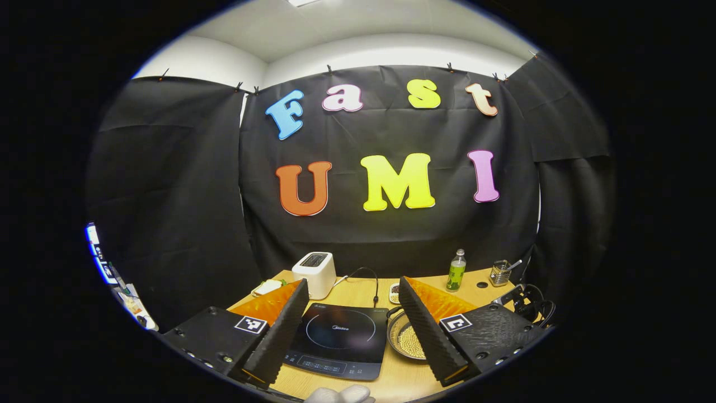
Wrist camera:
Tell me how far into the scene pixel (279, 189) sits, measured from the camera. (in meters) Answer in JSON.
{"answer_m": 0.868}
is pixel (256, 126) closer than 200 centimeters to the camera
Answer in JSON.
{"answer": true}
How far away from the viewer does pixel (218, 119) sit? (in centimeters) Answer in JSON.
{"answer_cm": 74.2}
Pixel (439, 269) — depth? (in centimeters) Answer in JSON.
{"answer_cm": 76.6}
